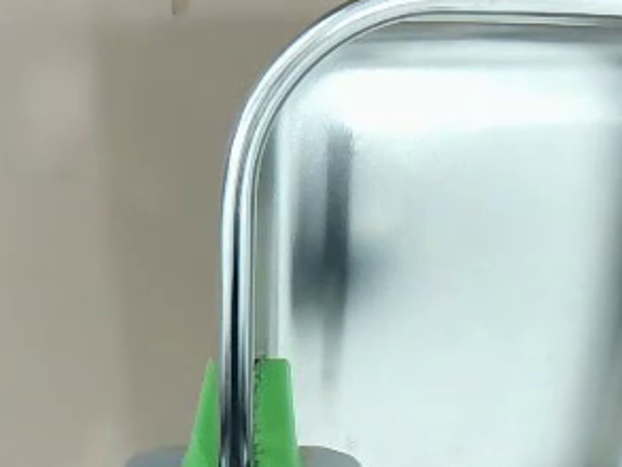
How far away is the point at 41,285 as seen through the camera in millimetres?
294

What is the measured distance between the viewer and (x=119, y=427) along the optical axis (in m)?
0.311

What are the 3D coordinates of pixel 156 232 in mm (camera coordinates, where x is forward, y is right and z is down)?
(299, -61, 0)

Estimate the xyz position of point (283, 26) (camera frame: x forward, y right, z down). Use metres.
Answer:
(0.295, -0.010, -0.081)

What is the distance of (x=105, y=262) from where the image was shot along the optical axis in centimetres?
29.8

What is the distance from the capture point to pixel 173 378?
0.311 m

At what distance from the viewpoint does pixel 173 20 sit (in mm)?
286

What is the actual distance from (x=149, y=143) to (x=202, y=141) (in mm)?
21

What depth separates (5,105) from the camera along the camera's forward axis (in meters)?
0.280

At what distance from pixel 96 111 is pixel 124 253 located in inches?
2.26

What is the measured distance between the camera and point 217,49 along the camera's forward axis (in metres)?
0.292

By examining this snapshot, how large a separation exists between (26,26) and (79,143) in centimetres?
5.1

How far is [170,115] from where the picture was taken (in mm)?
292

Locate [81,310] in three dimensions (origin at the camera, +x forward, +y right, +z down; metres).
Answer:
(0.299, -0.092, 0.032)

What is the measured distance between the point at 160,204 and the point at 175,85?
0.154ft

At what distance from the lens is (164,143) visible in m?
0.294
